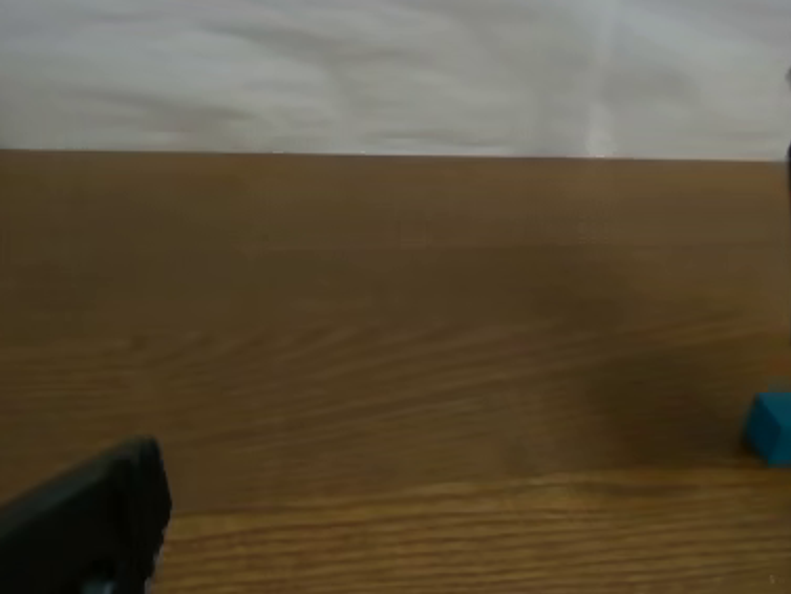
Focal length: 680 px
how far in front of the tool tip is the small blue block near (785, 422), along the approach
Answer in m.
Around 0.200 m forward.
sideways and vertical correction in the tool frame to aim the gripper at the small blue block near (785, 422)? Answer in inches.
It's 5.5 in to the right and 6.4 in down in the gripper's frame.
